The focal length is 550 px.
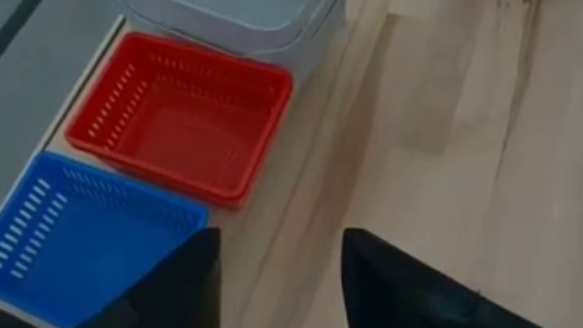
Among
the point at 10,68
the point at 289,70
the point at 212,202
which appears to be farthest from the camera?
the point at 10,68

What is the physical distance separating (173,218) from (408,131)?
0.235 m

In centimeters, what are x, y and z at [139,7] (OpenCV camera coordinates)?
(-12.4, -12.7, 43.3)

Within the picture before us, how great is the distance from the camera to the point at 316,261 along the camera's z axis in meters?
0.462

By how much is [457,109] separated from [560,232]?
13.9 centimetres

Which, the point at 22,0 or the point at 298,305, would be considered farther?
the point at 22,0

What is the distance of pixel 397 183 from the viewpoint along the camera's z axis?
1.617ft

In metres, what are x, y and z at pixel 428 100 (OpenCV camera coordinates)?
(0.128, -0.060, 0.532)

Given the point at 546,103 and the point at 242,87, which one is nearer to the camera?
the point at 242,87

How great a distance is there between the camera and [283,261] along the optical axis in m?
0.463

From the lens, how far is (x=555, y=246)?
461 mm

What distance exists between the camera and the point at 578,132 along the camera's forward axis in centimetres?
50.8

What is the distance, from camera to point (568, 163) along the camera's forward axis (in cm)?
49.4

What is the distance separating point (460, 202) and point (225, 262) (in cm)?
20.7

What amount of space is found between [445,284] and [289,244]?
1.285 feet

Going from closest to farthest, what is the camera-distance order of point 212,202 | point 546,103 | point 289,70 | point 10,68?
1. point 212,202
2. point 289,70
3. point 546,103
4. point 10,68

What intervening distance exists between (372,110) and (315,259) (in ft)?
0.516

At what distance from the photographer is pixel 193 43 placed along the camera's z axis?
44.5cm

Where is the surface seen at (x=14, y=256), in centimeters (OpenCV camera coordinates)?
(-21.6, 7.2, 40.8)

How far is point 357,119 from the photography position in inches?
20.72

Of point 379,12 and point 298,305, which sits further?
point 379,12

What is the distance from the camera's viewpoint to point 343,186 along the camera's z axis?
493 mm

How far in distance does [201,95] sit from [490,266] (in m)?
0.281
